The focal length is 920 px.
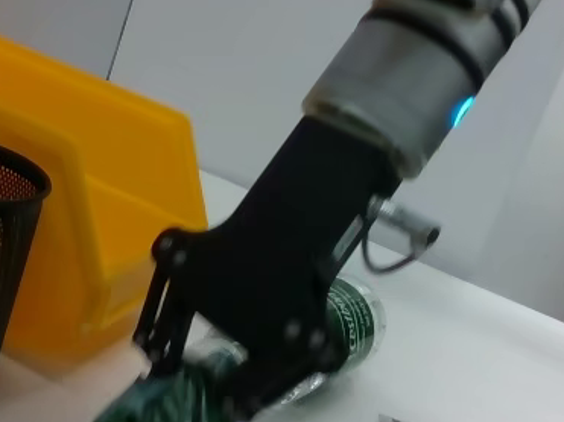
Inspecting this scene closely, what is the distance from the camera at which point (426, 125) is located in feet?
1.176

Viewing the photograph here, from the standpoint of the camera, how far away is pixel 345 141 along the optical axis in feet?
1.162

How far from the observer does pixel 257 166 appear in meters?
0.908

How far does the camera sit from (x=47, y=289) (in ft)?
1.455

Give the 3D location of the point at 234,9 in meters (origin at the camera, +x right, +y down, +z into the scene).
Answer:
(-0.044, -0.192, 0.874)

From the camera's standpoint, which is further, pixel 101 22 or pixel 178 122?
pixel 101 22

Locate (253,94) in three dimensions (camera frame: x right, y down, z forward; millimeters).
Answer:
(-28, -112, 891)

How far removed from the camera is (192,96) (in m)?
0.901

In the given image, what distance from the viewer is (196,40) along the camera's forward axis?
88.7 cm

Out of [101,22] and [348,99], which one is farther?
[101,22]

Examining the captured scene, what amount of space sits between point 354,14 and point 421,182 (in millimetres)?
169

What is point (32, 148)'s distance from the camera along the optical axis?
428 millimetres

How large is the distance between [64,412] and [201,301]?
0.130m

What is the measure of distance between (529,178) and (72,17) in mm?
1849

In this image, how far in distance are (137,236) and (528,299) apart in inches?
82.51

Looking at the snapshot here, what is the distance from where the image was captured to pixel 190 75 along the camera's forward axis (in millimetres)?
897

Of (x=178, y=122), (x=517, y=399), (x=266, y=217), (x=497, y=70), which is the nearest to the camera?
(x=266, y=217)

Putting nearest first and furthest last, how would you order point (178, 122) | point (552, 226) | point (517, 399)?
point (178, 122) < point (517, 399) < point (552, 226)

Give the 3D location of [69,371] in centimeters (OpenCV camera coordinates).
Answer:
(-10.8, 8.1, 46.5)

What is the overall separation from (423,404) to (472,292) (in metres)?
0.274

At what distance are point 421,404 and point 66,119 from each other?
0.280 meters

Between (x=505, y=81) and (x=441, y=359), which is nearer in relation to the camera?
(x=441, y=359)

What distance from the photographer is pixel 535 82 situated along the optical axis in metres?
0.843
